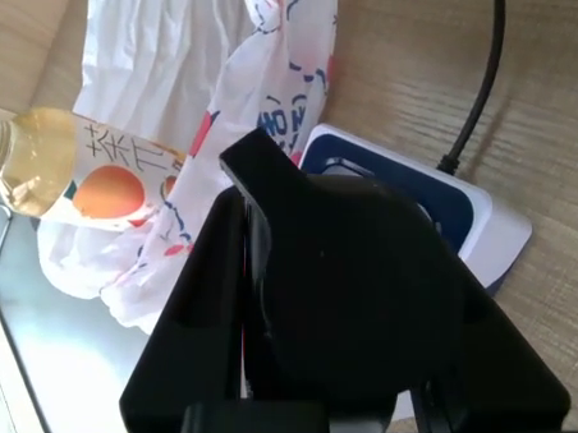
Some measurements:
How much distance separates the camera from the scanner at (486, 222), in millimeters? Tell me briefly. The camera sees the scanner at (486, 222) at a depth of 146 mm.
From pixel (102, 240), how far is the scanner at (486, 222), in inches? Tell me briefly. The distance separating pixel (102, 240) and the scanner at (486, 222) is roughly 9.6 in.
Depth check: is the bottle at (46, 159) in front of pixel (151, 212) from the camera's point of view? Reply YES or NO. YES.
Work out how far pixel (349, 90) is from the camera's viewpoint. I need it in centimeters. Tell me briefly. Pixel (349, 90) lies at roughly 27.7 cm from the camera.
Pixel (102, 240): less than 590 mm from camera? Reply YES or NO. YES.
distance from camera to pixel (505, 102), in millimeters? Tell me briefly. From where the picture was taken, pixel (505, 102) is about 213 mm away.
